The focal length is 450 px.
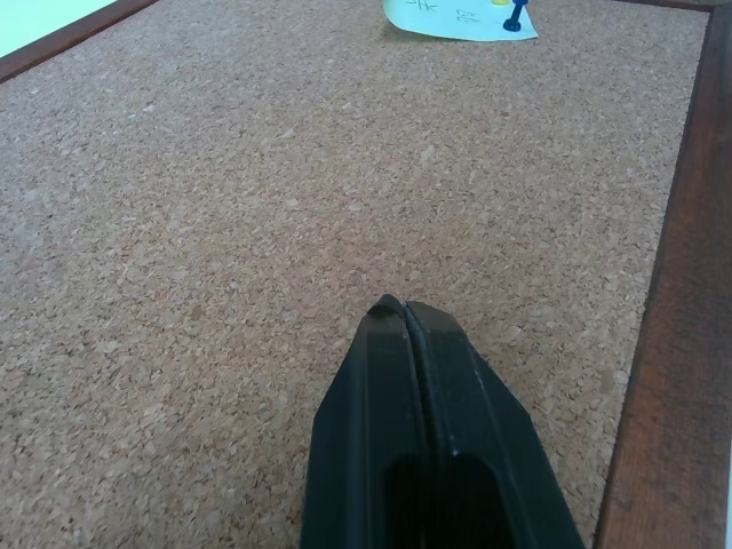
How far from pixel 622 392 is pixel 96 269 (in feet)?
0.446

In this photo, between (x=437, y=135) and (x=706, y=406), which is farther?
(x=437, y=135)

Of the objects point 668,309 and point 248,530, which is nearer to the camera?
point 248,530

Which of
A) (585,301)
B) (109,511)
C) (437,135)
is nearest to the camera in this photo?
(109,511)

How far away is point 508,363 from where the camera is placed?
101mm

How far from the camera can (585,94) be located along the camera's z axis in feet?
0.538

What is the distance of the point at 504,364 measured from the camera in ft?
0.331

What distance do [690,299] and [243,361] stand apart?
108 millimetres

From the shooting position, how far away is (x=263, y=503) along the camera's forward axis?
0.086m

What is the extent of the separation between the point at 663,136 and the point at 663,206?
0.115 ft

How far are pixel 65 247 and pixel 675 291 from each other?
0.166 m

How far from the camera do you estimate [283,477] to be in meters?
0.089

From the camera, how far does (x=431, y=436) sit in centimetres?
6.2

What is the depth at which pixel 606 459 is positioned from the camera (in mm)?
88

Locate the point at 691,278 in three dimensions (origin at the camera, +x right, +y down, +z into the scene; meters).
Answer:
(0.082, 0.000, 0.112)

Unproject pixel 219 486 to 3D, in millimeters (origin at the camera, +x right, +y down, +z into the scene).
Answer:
(-29, 41, 89)

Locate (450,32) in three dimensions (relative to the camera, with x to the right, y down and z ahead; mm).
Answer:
(37, -109, 198)

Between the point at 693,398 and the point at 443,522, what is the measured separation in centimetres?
6.8

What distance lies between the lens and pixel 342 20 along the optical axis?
0.700 feet

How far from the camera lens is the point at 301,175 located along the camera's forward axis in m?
0.144

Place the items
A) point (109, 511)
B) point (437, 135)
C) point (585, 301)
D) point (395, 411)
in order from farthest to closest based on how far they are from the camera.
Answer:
point (437, 135)
point (585, 301)
point (109, 511)
point (395, 411)

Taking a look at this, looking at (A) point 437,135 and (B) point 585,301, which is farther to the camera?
(A) point 437,135

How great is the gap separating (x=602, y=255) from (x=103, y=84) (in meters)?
0.204
